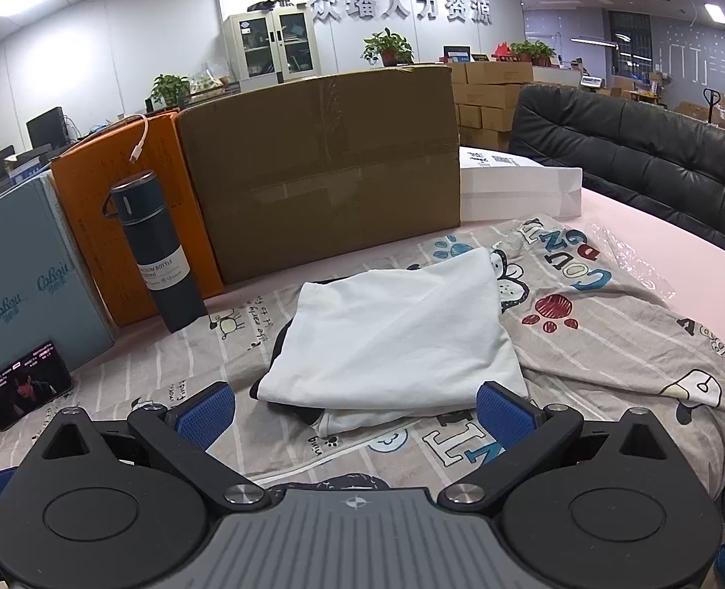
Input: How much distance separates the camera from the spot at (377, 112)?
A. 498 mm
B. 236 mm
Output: A. 498 mm
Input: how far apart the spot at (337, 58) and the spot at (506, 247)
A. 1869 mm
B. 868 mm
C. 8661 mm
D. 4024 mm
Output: D. 4024 mm
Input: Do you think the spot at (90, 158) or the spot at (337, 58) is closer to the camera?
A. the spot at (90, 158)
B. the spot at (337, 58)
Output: A. the spot at (90, 158)
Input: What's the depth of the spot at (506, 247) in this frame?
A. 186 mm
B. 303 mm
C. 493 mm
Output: C. 493 mm
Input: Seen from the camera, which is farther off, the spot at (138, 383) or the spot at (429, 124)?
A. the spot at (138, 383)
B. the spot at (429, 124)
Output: B. the spot at (429, 124)
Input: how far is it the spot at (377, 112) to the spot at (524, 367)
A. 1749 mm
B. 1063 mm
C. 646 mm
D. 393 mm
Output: D. 393 mm
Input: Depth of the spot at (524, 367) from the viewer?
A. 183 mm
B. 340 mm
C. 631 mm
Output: B. 340 mm
